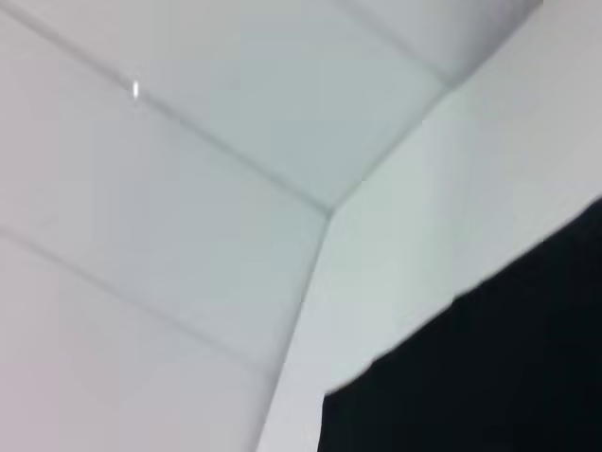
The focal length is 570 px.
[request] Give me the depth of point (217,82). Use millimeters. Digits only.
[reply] 1085
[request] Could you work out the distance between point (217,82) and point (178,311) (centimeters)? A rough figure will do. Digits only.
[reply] 43
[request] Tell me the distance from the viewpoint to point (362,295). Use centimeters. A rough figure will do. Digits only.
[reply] 87
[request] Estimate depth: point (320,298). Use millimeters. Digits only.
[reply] 1048
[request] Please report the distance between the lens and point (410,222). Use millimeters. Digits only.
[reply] 847
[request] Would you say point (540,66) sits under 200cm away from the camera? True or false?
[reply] true
